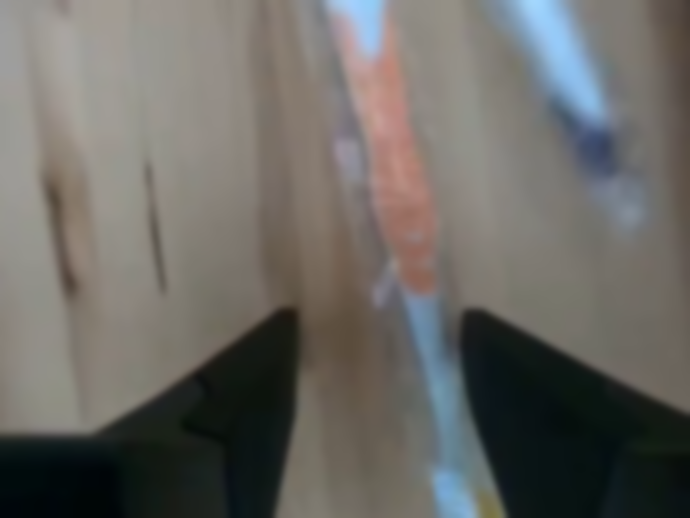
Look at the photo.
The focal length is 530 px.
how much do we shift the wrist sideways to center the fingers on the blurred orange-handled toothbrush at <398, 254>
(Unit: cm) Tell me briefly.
From here, 0.4 centimetres to the right.
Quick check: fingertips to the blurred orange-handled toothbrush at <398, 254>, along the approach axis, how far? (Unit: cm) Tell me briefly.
Still 0.9 centimetres.
